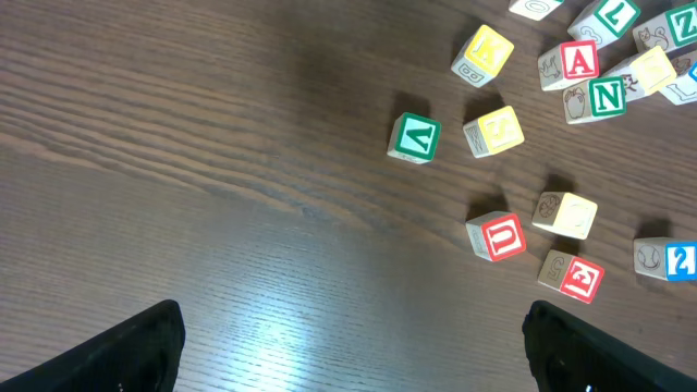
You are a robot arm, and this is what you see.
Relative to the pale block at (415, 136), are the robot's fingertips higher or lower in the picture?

lower

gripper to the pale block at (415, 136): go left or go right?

right

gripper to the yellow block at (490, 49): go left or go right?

right

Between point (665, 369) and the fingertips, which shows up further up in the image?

the fingertips

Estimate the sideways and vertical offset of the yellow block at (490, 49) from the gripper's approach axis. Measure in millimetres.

right: 106, then up: 55

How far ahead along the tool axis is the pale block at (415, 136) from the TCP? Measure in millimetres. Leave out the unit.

185

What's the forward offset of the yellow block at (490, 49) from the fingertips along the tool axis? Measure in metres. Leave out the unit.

0.218

